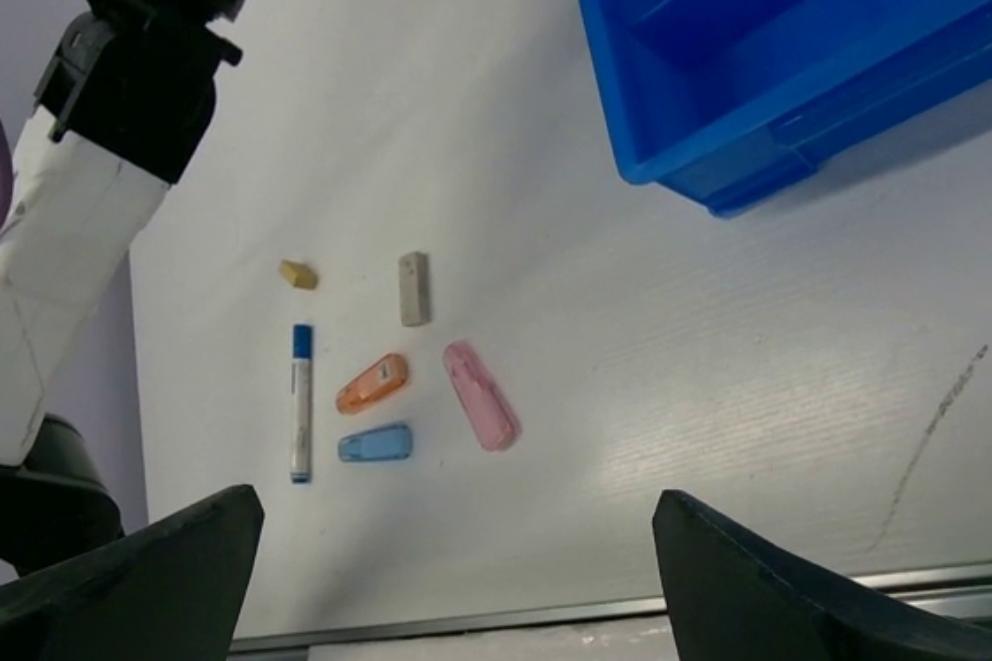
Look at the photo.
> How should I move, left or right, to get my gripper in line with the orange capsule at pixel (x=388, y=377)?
Pretty sure it's left.
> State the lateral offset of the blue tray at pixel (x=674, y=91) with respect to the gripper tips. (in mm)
Best guess: 103mm to the right.
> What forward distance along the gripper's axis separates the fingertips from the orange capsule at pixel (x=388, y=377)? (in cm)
28.5cm in the pointing direction.
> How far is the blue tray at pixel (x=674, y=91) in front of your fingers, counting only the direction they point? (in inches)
About 10.8in, forward only.
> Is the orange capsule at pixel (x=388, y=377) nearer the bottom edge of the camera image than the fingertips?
No.
